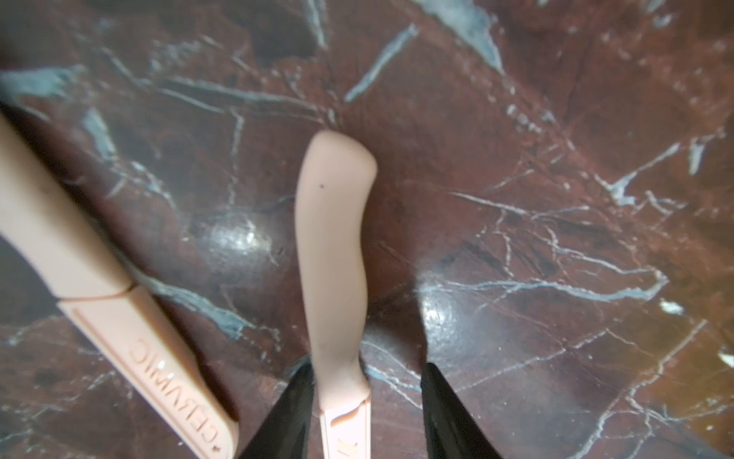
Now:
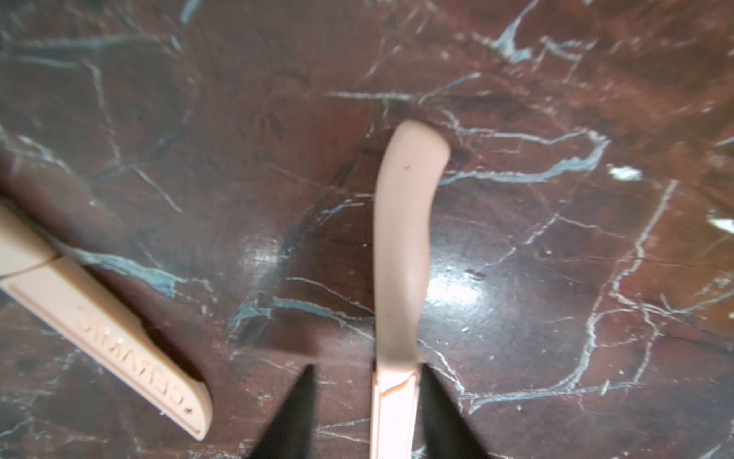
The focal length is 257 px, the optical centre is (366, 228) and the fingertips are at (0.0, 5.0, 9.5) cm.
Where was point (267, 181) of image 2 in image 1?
[371, 255]
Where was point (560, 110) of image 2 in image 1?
[640, 249]
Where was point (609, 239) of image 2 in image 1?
[641, 355]
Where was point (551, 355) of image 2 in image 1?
[561, 439]
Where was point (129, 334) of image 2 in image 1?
[183, 370]
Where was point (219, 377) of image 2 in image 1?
[254, 418]
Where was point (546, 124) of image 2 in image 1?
[626, 258]
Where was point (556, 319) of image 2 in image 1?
[577, 411]
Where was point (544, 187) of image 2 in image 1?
[606, 306]
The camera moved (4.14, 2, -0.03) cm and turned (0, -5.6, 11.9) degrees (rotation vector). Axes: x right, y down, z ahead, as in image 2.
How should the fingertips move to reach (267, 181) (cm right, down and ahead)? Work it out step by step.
In image 1: (371, 255)
Lens distortion: small
With the camera's turn undone = (371, 255) rotated by (0, 5.6, -11.9) degrees = (402, 251)
Shift in x = 402 - 267 = 135 px
Pixels from centre = 402 - 366 = 36 px
Depth = (focal length * move right - pixels from centre * move ahead) / shift = (257 * 4.14 - 36 * (-0.03)) / 135 = (1063.98 - (-1.08)) / 135 = 1065.06 / 135 = 7.9 cm
Right of the camera = (x - centre x) * depth / focal length = (267 - 366) * 7.9 / 257 = -3.0 cm
Down from the camera = (y - centre y) * depth / focal length = (181 - 228) * 7.9 / 257 = -1.4 cm
Offset = (right, down, depth) - fingertips = (-3.0, -1.4, 7.9) - (0.0, 5.0, 9.5) = (-3.0, -6.4, -1.6) cm
Between the fingers? no
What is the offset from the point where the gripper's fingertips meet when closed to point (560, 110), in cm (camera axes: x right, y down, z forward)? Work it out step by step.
In image 1: (640, 249)
Lens distortion: small
With the camera's turn undone = (640, 249) rotated by (0, 5.6, -11.9) degrees = (698, 185)
Shift in x = 698 - 560 = 138 px
Pixels from centre = 698 - 366 = 332 px
Depth = (focal length * move right - pixels from centre * move ahead) / shift = (257 * 4.14 - 332 * (-0.03)) / 138 = (1063.98 - (-9.96)) / 138 = 1073.94 / 138 = 7.8 cm
Right of the camera ~ 5.9 cm
Down from the camera ~ -3.3 cm
Offset = (right, down, depth) - fingertips = (5.9, -3.3, 7.8) - (0.0, 5.0, 9.5) = (5.9, -8.3, -1.7) cm
Between the fingers? no
